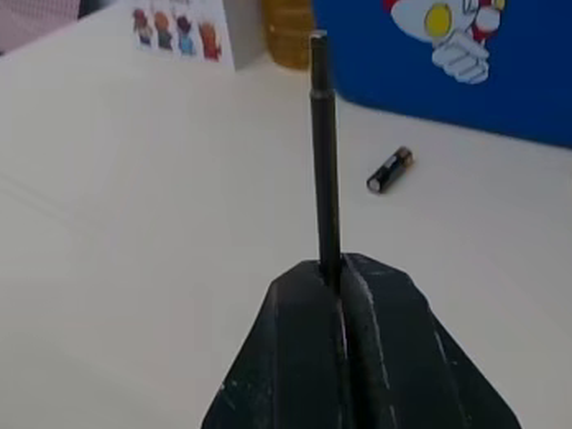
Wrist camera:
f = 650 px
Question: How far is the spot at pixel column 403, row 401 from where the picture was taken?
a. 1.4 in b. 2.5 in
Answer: b

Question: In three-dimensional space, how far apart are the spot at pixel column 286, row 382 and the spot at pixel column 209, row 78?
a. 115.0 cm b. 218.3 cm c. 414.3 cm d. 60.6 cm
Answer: d

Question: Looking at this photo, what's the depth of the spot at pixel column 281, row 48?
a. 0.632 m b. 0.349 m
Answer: a

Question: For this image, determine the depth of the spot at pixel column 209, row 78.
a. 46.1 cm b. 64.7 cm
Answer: b

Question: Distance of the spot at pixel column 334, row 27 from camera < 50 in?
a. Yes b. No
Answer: a

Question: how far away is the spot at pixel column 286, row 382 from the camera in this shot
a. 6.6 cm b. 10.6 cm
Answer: a

